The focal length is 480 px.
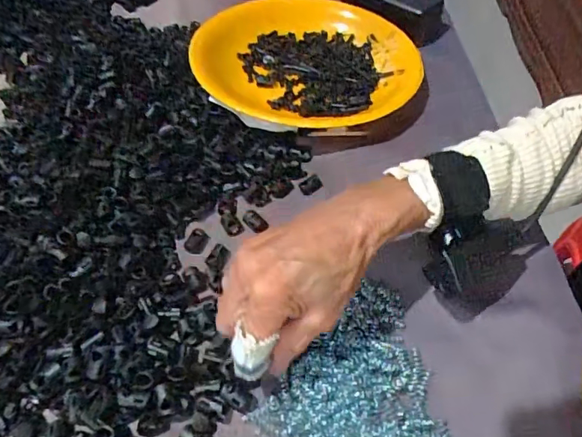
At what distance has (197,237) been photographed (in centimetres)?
41.6

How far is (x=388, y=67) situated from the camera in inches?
21.39

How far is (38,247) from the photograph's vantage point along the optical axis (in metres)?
0.387

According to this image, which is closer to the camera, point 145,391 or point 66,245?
point 145,391

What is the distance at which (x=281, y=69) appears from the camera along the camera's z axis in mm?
545

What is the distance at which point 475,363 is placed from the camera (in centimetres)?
33.8

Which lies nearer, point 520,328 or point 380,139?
point 520,328

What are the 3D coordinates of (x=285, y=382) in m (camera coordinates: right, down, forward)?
(-0.003, 0.110, 0.331)

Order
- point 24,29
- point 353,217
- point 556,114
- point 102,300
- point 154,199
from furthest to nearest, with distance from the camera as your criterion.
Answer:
point 24,29, point 154,199, point 102,300, point 556,114, point 353,217

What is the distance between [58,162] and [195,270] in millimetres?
159

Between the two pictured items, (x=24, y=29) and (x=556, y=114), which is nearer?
(x=556, y=114)

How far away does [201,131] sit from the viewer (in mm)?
482

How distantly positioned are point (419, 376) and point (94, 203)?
28.7 centimetres

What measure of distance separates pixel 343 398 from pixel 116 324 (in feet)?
0.565

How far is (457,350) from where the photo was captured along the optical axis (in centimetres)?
34.6

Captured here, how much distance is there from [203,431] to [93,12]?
56.0 cm

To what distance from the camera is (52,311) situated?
1.194ft

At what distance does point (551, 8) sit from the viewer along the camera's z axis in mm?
1140

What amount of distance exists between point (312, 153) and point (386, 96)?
4.17 inches

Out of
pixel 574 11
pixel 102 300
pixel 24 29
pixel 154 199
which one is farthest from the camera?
pixel 574 11

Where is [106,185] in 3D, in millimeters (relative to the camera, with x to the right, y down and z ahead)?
(-155, -29, 425)

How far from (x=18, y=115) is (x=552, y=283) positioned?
0.535 meters

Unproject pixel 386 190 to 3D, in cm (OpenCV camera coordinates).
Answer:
(6.2, -1.8, 31.0)
